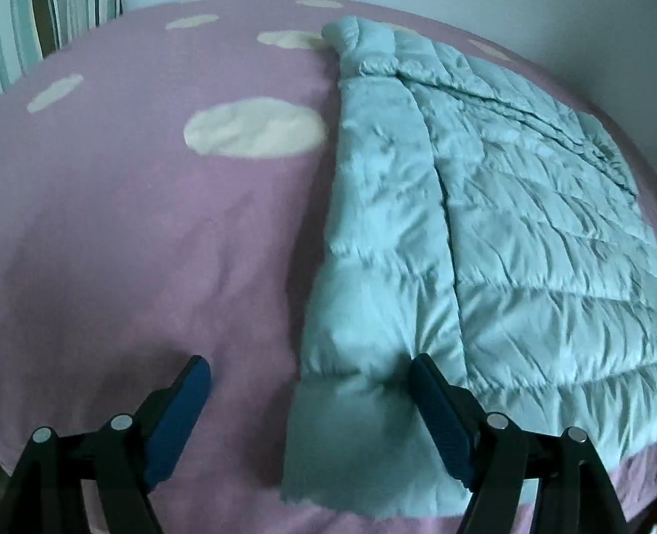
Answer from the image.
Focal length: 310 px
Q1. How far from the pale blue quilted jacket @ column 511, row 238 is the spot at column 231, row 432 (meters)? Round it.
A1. 0.17 meters.

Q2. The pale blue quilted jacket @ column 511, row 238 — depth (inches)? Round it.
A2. 6 inches.

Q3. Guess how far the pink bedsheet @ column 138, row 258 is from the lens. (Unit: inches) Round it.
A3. 6 inches.

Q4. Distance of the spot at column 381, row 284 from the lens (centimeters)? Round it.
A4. 13 centimeters.

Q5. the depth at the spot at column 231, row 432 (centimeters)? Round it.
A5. 11 centimeters.

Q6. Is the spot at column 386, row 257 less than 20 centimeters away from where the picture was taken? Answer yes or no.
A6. Yes.

